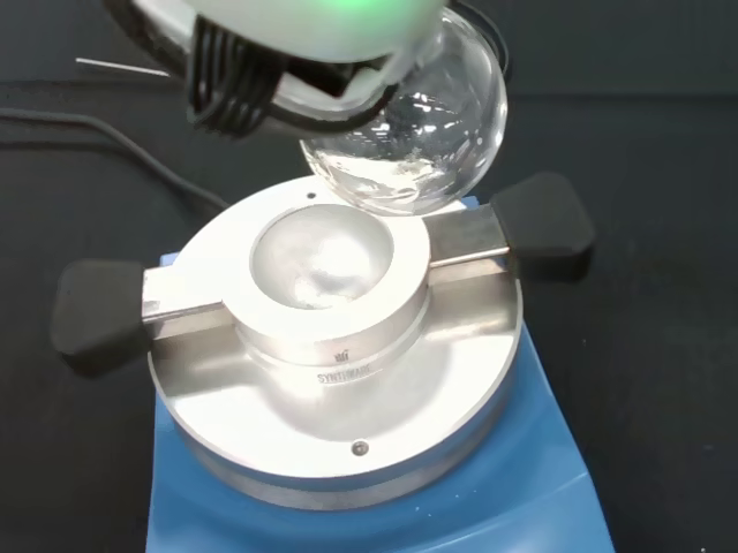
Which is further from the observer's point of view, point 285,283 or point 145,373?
point 145,373

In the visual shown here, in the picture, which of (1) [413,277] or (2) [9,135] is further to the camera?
(2) [9,135]

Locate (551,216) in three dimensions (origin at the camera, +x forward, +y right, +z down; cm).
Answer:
(25.8, 6.6, -2.3)

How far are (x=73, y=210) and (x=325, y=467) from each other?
0.952 ft

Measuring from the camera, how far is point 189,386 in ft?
0.831

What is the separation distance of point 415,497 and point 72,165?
335 millimetres

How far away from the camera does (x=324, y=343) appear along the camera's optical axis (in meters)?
0.233

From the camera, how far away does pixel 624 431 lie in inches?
12.95

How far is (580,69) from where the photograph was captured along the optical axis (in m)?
0.496

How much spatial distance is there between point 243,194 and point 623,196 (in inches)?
9.05

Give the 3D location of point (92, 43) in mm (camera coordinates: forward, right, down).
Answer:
(553, -217, -183)

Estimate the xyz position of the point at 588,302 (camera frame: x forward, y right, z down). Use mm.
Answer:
(375, 115, 13)

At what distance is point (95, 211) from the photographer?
44.0 cm

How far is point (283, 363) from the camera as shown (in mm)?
246

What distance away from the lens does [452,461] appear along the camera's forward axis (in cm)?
25.2

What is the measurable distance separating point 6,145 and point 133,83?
0.097m

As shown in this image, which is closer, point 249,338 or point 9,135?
point 249,338

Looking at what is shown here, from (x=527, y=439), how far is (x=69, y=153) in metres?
0.362

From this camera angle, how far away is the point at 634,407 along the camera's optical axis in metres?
0.336

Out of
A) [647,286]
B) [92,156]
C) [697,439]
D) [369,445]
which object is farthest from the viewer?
[92,156]

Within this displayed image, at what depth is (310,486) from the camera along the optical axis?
0.237 m

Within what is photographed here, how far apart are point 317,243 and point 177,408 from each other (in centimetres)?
7.8

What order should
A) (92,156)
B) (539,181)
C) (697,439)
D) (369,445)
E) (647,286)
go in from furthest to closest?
(92,156) > (647,286) > (697,439) > (539,181) > (369,445)
